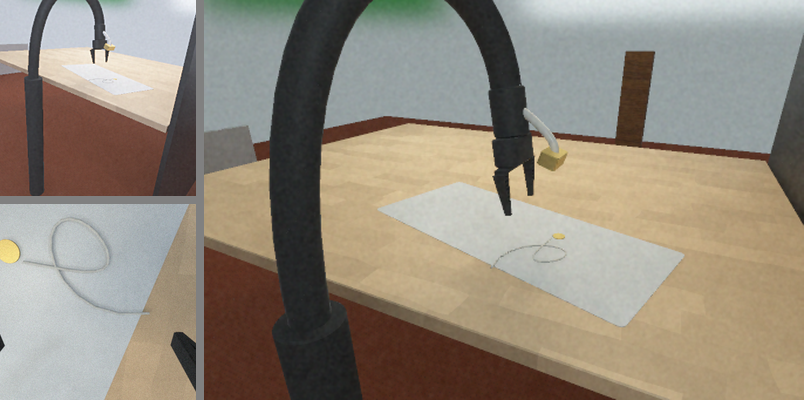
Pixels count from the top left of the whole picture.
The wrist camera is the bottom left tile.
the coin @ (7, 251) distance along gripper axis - 9.9 centimetres
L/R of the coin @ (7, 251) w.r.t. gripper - left
